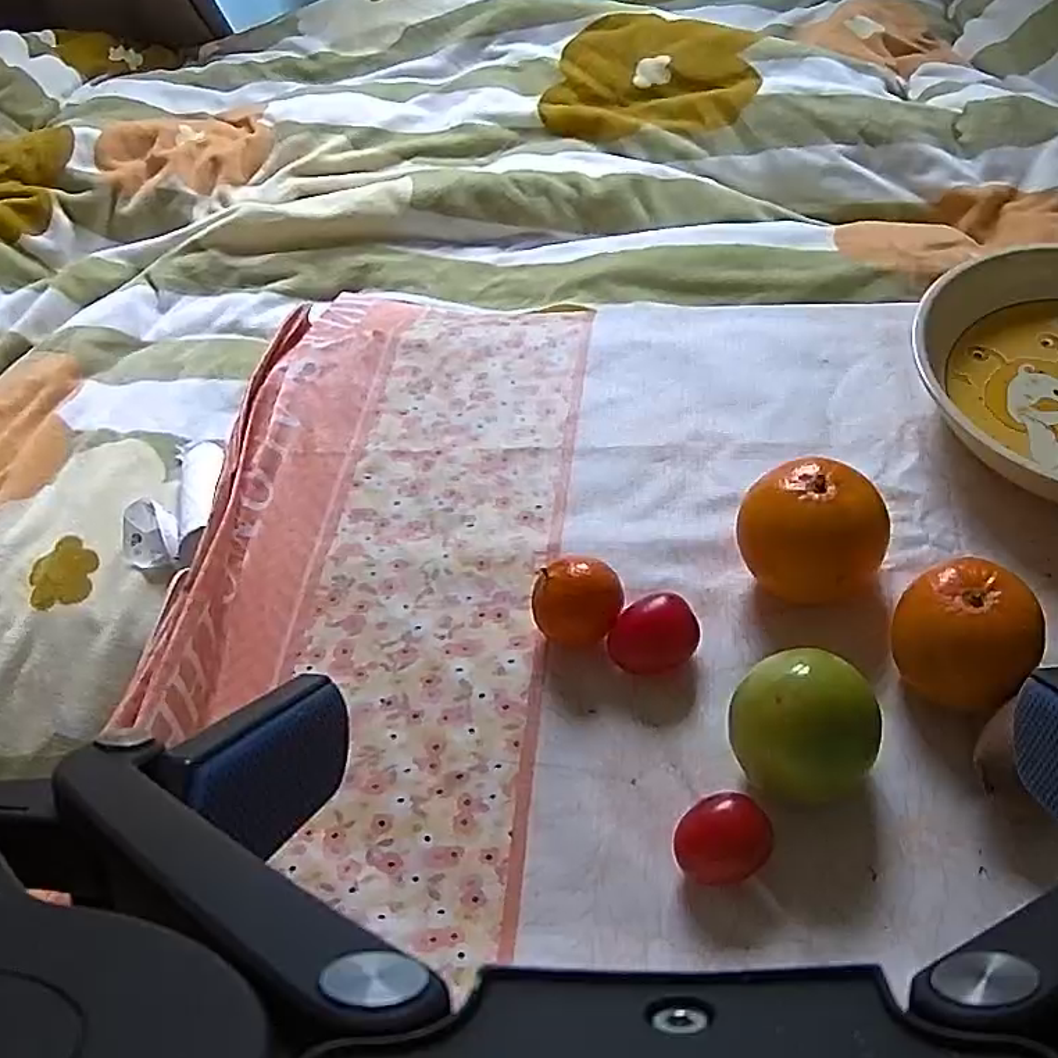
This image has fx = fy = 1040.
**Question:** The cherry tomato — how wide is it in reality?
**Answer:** 33 millimetres.

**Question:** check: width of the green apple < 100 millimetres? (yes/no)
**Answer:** Yes.

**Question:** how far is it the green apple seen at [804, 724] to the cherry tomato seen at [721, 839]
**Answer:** 47 millimetres.

